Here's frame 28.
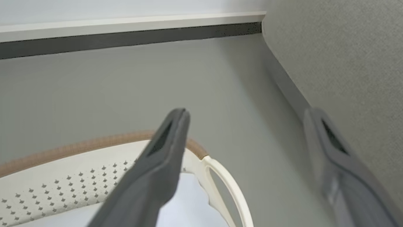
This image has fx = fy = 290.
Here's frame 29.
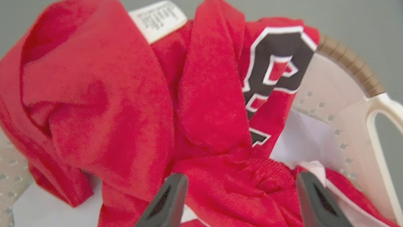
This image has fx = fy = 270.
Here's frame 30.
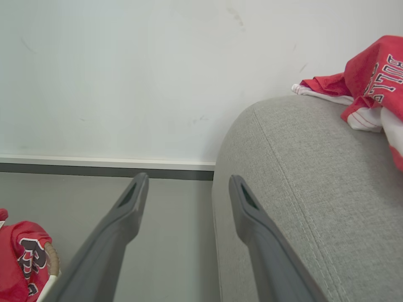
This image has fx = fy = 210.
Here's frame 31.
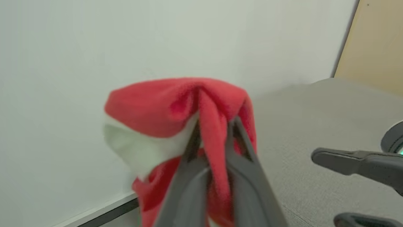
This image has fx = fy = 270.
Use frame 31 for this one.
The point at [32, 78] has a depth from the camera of 50.8 cm.
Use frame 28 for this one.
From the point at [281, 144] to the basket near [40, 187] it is 41.4 cm.
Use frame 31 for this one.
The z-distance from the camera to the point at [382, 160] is 16.0 cm.
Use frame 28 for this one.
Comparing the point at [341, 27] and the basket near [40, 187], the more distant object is the point at [341, 27].
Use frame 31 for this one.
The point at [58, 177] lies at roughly 62.9 cm from the camera.
